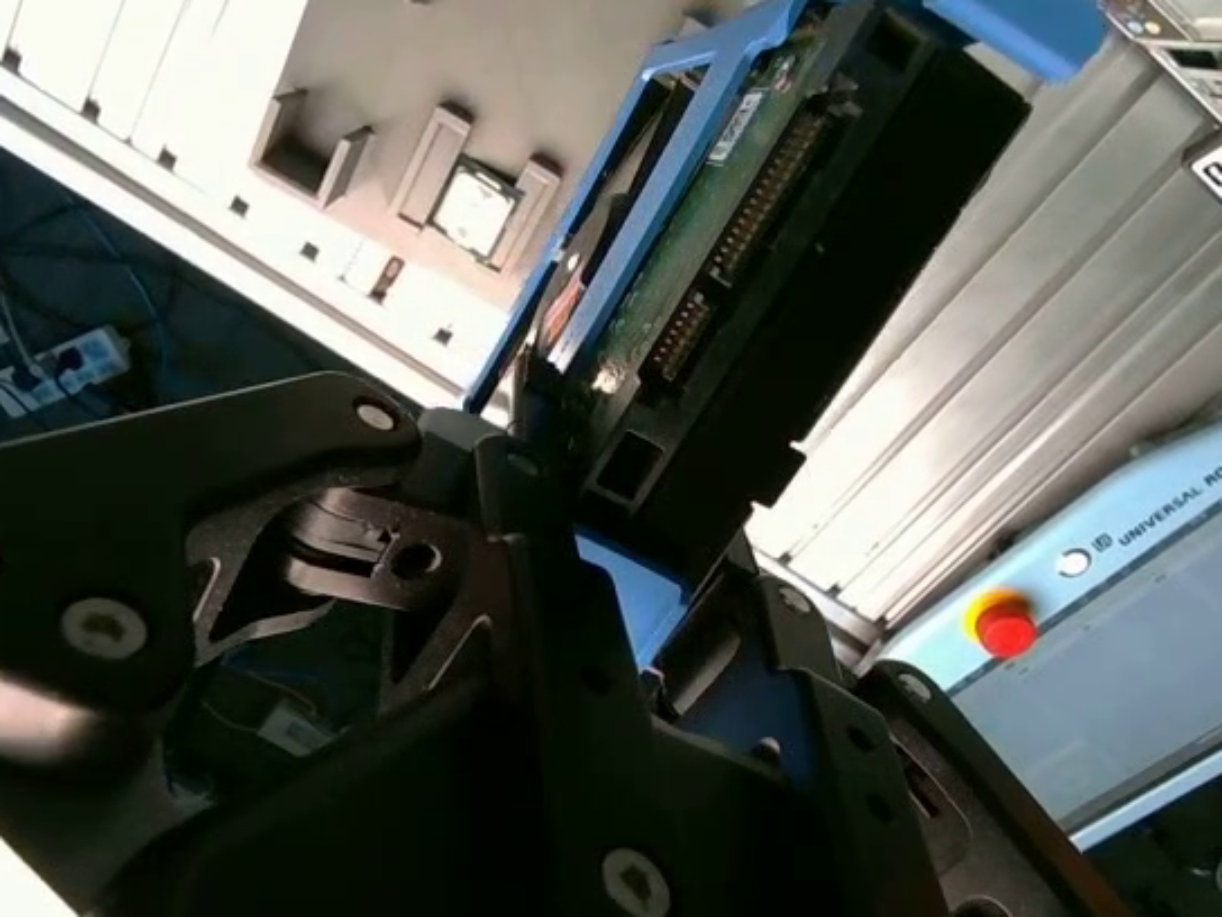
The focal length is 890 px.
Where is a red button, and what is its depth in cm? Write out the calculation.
Pixel: (1005, 628)
Endpoints: (980, 641), (1032, 620)
Span in pixels = √((1032 − 980)² + (641 − 620)²) = 56 px
Physical span ≈ 2.9 cm
Distance from the camera = focal length × physical span / span in pixels = 890 × 2.9 / 56 = 46.1 cm
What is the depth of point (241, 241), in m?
0.447
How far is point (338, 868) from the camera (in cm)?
6.4
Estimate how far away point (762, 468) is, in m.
0.124
